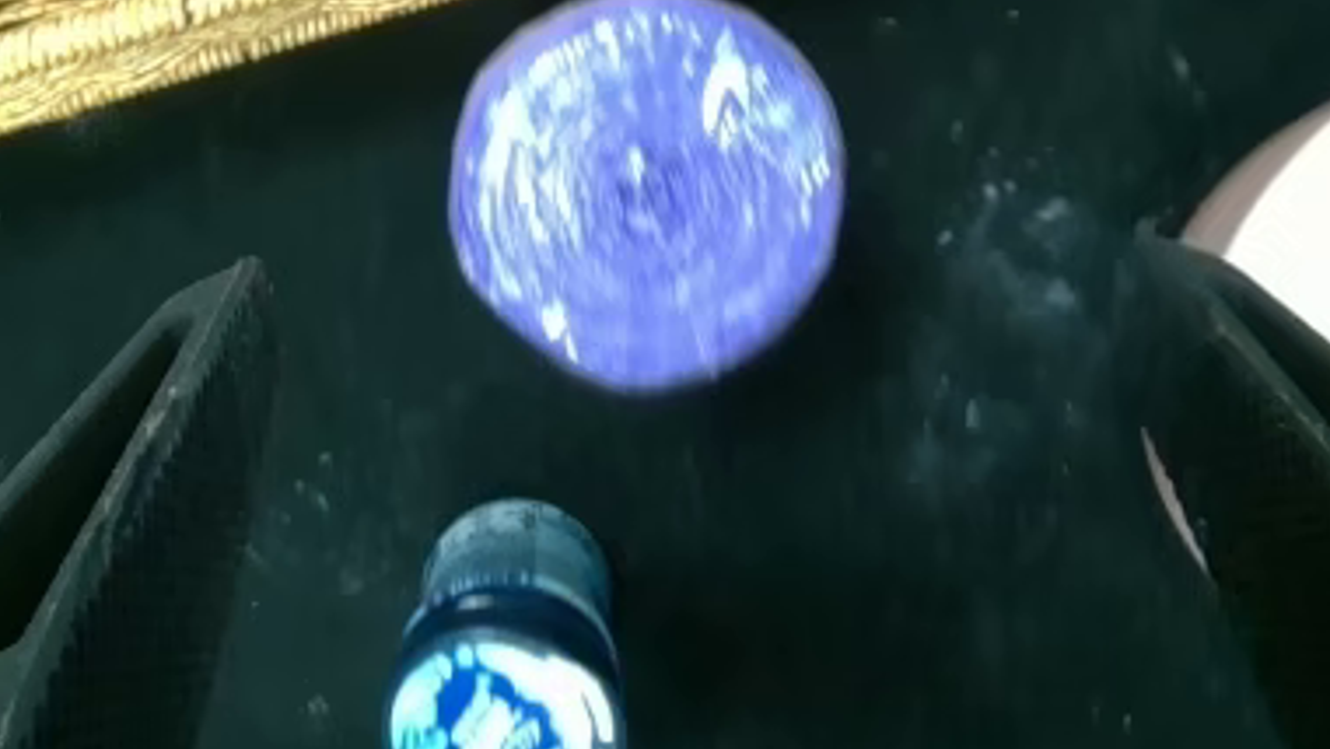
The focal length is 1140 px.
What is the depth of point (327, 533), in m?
0.299
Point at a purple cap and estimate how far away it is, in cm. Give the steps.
Position in the image: (645, 183)
Edge pixels: (453, 189), (841, 189)
Span in the image = 841 - 453 = 388 px
Physical span ≈ 6.1 cm
Distance from the camera = focal length · physical span / span in the image = 1140 · 6.1 / 388 = 17.9 cm
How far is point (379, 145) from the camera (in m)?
0.287
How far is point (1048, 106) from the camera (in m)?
0.292
